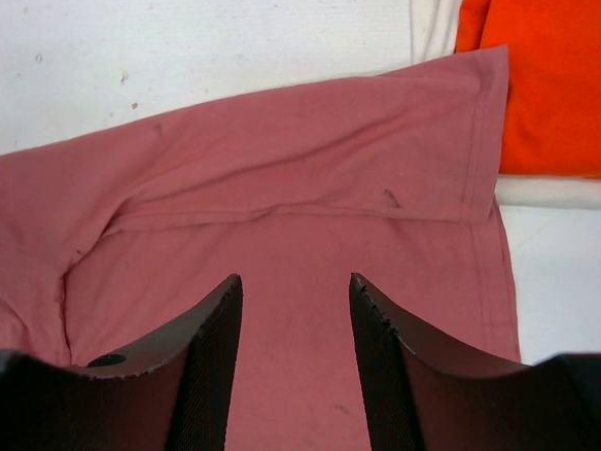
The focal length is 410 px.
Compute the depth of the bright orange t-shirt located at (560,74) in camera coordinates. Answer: It's roughly 26.3 centimetres from the lens.
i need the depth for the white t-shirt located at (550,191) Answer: Somewhere near 29.3 centimetres.
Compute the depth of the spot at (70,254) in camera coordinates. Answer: Somewhere near 38.1 centimetres.
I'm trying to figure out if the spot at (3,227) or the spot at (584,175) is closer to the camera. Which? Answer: That would be the spot at (584,175).
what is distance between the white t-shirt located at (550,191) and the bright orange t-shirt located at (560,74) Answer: About 8.1 centimetres, straight-line.
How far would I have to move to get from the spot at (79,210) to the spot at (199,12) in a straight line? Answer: Best guess: 21.0 centimetres.
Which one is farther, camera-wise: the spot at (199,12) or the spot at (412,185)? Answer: The spot at (199,12), by depth.
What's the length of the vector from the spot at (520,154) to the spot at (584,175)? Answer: Approximately 4.6 centimetres.
